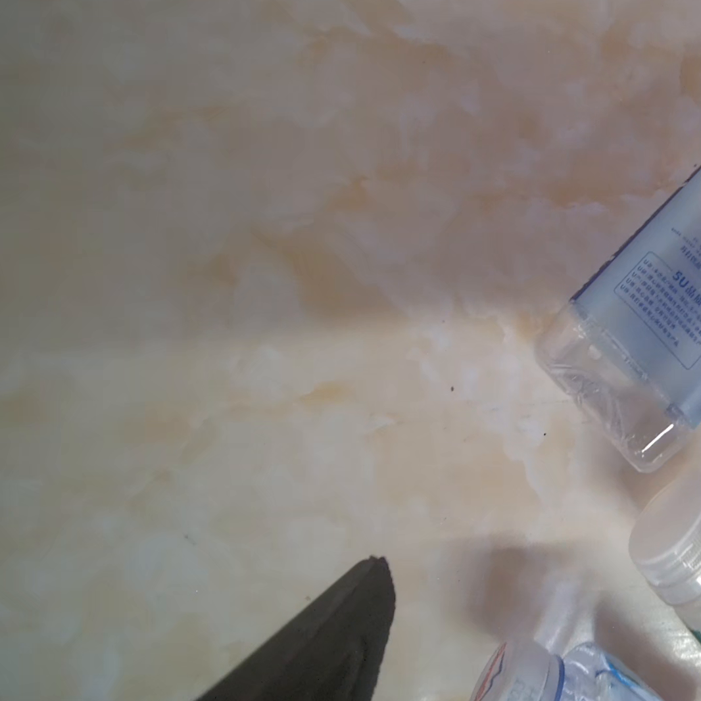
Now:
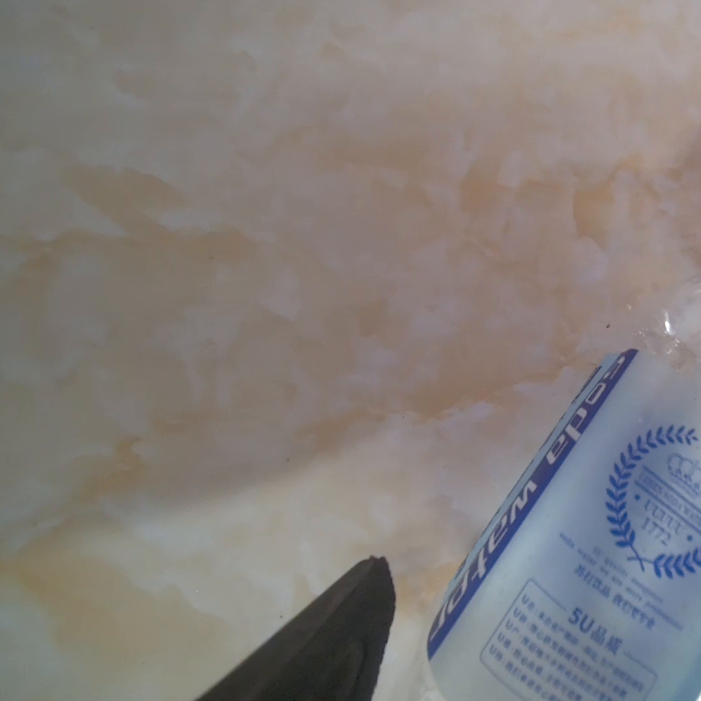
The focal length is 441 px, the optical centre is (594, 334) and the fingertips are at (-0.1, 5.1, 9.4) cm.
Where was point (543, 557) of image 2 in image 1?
[659, 239]
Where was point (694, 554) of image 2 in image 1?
out of view
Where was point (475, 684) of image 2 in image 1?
[607, 306]
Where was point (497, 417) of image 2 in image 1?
[606, 216]
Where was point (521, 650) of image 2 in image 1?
[640, 288]
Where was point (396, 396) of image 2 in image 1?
[537, 185]
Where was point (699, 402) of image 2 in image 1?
out of view
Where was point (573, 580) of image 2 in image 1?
[677, 254]
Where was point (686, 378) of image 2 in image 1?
out of view
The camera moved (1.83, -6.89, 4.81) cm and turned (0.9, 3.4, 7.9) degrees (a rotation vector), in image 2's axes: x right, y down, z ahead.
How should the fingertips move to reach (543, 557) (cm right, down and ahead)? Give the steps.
Match in image 1: (659, 239)
Lens distortion: small
With the camera's turn undone = (659, 239) rotated by (-0.9, -3.4, -7.9) degrees = (619, 241)
Shift in y = 241 − 557 = -316 px
Pixels from centre = 241 − 334 = -93 px
Depth = (focal length × move down − pixels from centre × move ahead) / shift = (441 × (-6.89) − (-93) × 4.81) / (-316) = (-3038.49 − (-447.33)) / (-316) = -2591.16 / (-316) = 8.2 cm
Right of the camera ≈ -1.0 cm
Down from the camera ≈ 3.9 cm
From the fingertips = (right, down, depth) − fingertips = (-1.0, 3.9, 8.2) − (-0.1, 5.1, 9.4) = (-0.9, -1.2, -1.2) cm
Between the fingers? maybe
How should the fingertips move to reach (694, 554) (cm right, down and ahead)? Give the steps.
Match in image 1: out of view, so can't triangulate
Estimated depth ≈ 9.2 cm
Right of the camera ≈ 2.1 cm
Down from the camera ≈ 4.3 cm
From the fingertips = (right, down, depth) − fingertips = (2.1, 4.3, 9.2) − (-0.1, 5.1, 9.4) = (2.2, -0.8, -0.2) cm
Between the fingers? maybe
